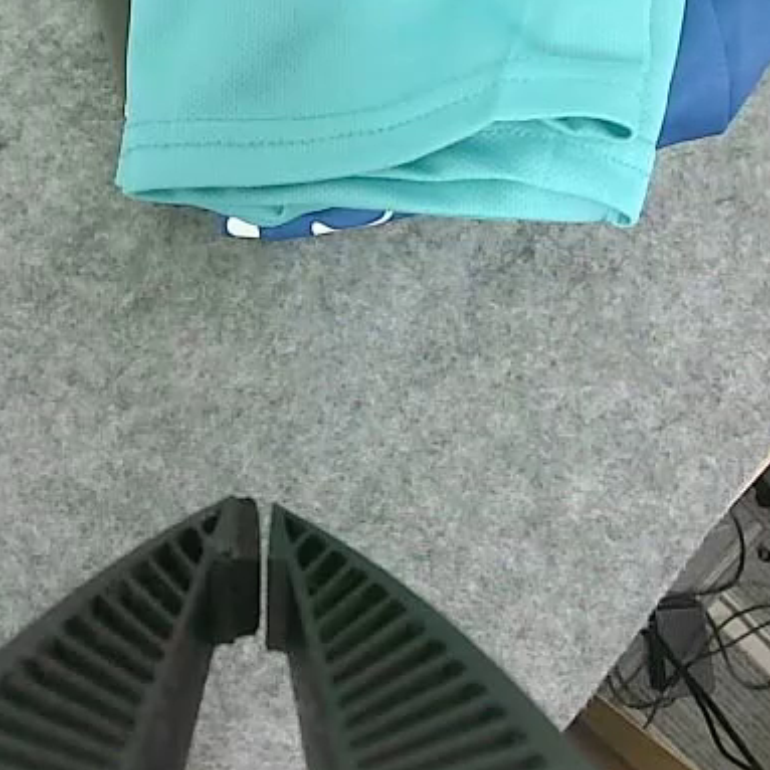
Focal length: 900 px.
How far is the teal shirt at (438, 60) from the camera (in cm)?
22.0
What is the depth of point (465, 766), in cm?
8.4
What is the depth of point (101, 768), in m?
0.083
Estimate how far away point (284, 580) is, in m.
0.121
